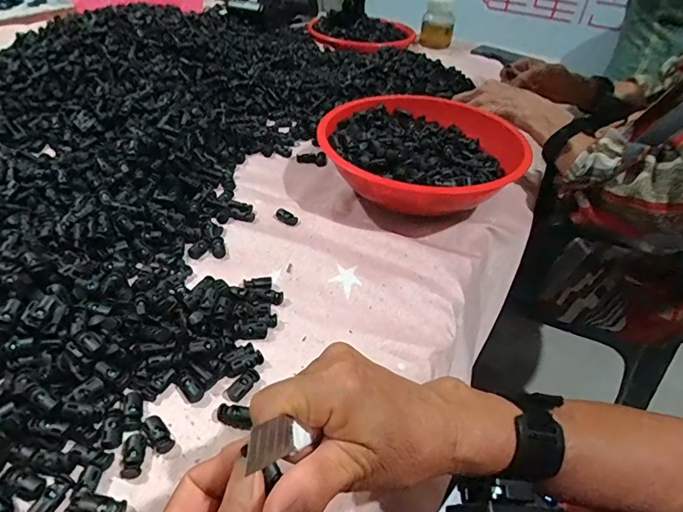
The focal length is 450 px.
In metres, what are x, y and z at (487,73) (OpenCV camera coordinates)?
(0.313, -0.391, 0.975)

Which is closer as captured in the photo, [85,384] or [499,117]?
[85,384]

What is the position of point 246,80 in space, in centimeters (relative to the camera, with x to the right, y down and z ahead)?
(-15.5, -28.6, 74.3)

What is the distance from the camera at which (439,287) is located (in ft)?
1.472

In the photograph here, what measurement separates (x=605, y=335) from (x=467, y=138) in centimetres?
35.1

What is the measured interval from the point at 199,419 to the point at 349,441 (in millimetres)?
163

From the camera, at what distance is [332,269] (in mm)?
457

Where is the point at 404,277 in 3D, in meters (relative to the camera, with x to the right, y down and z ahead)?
(0.063, 0.022, 0.457)

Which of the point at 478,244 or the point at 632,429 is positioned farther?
the point at 478,244

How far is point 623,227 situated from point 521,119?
0.195 meters

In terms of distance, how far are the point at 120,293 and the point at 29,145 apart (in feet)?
1.120

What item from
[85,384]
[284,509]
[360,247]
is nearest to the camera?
[284,509]

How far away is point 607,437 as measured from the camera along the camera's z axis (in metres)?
0.288

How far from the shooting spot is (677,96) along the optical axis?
56.6 cm

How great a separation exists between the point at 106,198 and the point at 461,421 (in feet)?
1.388

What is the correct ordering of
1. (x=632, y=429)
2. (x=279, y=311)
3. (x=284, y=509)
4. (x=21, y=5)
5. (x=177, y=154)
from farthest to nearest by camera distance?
1. (x=21, y=5)
2. (x=177, y=154)
3. (x=279, y=311)
4. (x=632, y=429)
5. (x=284, y=509)

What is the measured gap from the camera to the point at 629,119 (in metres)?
0.654

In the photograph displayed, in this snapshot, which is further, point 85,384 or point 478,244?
point 478,244

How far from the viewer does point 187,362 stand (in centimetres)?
36.2

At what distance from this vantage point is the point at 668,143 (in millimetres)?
485

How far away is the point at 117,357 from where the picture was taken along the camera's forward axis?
0.351m

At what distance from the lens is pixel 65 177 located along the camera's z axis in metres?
0.515

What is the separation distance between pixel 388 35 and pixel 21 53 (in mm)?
689
